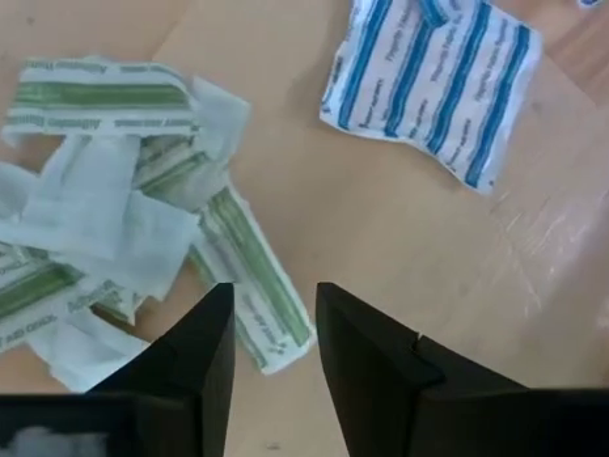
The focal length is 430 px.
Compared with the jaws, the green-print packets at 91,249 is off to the left.
